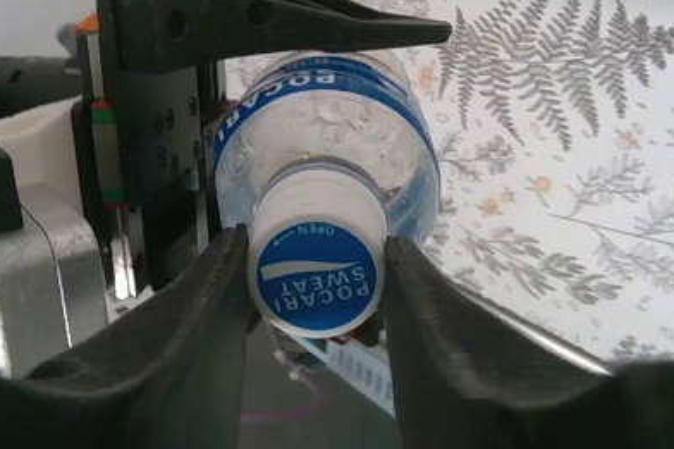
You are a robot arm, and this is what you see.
If this picture were rotated 90 degrees counterclockwise, which of the white cap at (320, 227) or the blue-labelled bottle at (325, 150) would be further left?
=> the blue-labelled bottle
In image coordinates where y increases downward, which object has the bigger y value: the blue-labelled bottle at (325, 150) or the white cap at (320, 227)?
=> the white cap
